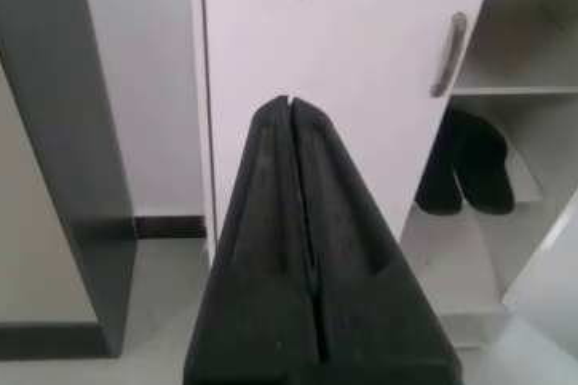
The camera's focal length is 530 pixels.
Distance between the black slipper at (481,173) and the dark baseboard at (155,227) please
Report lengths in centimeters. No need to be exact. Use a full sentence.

The distance separating the black slipper at (481,173) and the dark baseboard at (155,227) is roughly 67cm.

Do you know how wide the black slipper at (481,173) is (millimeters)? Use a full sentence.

A grasp on the black slipper at (481,173) requires a jaw opening of about 78mm.

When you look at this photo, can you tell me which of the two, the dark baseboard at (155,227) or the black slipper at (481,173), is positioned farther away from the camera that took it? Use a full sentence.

Of the dark baseboard at (155,227) and the black slipper at (481,173), the camera is farther from the dark baseboard.

